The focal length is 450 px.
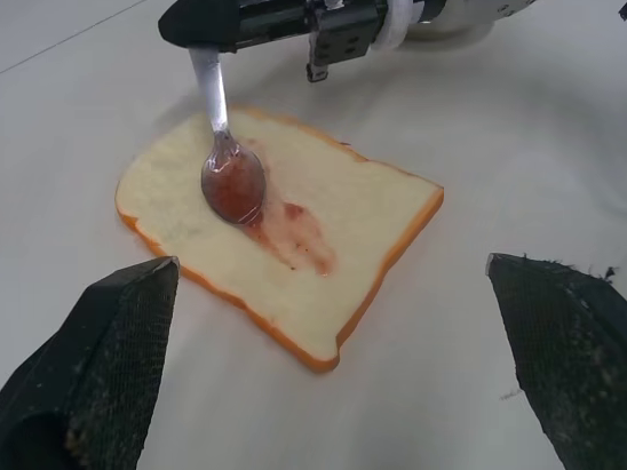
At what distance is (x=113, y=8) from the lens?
0.35m

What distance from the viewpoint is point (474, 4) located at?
0.22 metres

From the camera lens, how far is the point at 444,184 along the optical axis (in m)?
0.24

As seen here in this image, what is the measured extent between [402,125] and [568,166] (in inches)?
3.82

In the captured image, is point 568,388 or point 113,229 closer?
point 568,388

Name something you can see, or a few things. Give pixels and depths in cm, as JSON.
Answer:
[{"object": "jam", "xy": [274, 220], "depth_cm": 21.0}]

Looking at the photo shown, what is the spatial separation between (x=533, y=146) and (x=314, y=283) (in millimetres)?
170

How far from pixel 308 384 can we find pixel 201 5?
0.17 meters

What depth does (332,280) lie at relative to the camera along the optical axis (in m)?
0.19

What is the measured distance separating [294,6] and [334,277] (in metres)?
0.13

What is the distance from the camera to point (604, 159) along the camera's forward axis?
268 millimetres

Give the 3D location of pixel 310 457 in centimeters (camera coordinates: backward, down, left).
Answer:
(-15.1, 7.5, 0.1)

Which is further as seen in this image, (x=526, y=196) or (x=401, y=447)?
(x=526, y=196)

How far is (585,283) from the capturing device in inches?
3.05

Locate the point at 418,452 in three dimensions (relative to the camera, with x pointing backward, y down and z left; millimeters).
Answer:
(-155, 74, -36)

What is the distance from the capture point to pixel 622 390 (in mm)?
64

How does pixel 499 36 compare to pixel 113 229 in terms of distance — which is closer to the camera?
pixel 113 229

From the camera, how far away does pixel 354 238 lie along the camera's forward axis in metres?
0.20
